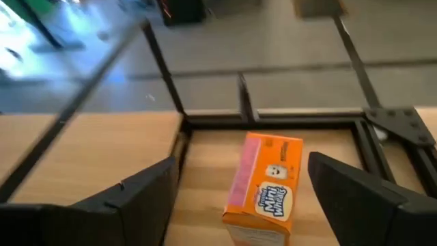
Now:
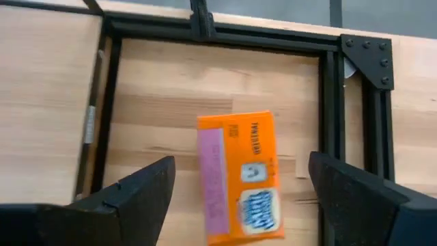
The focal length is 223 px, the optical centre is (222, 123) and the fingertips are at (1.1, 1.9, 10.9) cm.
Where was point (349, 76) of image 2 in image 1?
[385, 139]
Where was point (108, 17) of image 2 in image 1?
[187, 117]
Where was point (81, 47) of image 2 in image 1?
[167, 129]
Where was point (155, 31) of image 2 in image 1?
[217, 122]
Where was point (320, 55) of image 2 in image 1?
[350, 127]
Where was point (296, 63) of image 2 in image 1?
[331, 136]
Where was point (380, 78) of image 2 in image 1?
[417, 136]
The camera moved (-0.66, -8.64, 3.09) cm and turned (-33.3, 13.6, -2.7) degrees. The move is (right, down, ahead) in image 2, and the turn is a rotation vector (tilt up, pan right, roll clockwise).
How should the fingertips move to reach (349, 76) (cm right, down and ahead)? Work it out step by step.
Same point in image 1: (385, 139)
Lens distortion: small
Corrected for the turn = (385, 139) rotated by (33.3, -13.6, 2.7) degrees = (330, 12)
Disparity in y = 12 - 76 = -64 px
Pixels from centre = 12 - 123 = -111 px
Depth = (focal length · move down - pixels from centre · move ahead) / disparity = (223 · (-8.64) - (-111) · 3.09) / (-64) = (-1926.72 - (-342.99)) / (-64) = -1583.73 / (-64) = 24.7 cm
Right of the camera ≈ 14.2 cm
Down from the camera ≈ -5.3 cm
Offset = (right, down, depth) - fingertips = (14.2, -5.3, 24.7) - (1.1, 1.9, 10.9) = (13.1, -7.2, 13.8) cm
If I closed now, would that point be between the fingertips? no
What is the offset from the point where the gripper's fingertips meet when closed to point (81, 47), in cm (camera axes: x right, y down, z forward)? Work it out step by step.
Same point in image 1: (167, 129)
Lens distortion: small
Corrected for the turn = (167, 129) rotated by (33.3, -13.6, 2.7) degrees = (91, -29)
Disparity in y = -29 - 47 = -76 px
Pixels from centre = -29 - 123 = -152 px
Depth = (focal length · move down - pixels from centre · move ahead) / disparity = (223 · (-8.64) - (-152) · 3.09) / (-76) = (-1926.72 - (-469.68)) / (-76) = -1457.04 / (-76) = 19.2 cm
Right of the camera ≈ -12.3 cm
Down from the camera ≈ -6.6 cm
Offset = (right, down, depth) - fingertips = (-12.3, -6.6, 19.2) - (1.1, 1.9, 10.9) = (-13.4, -8.5, 8.3) cm
If I closed now, would that point be between the fingertips? no
